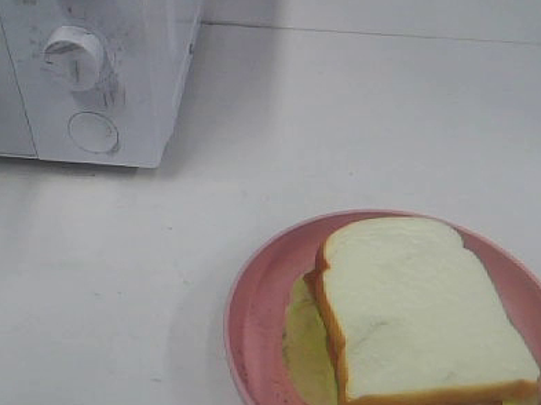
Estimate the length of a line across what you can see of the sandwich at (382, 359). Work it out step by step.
True size ≈ 12.6 cm
Edge pixels: (307, 401), (498, 297)
Size in pixels = √((498 − 307)² + (401 − 297)²) = 217 px
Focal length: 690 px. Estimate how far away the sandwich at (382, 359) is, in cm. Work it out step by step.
Distance from the camera = focal length × true size ÷ size in pixels = 690 × 12.6 ÷ 217 = 40.1 cm
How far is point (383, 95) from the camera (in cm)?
61.7
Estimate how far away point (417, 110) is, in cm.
60.5
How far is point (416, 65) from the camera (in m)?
0.65
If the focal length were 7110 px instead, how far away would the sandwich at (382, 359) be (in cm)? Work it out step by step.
Distance from the camera = focal length × true size ÷ size in pixels = 7110 × 12.6 ÷ 217 = 412.8 cm
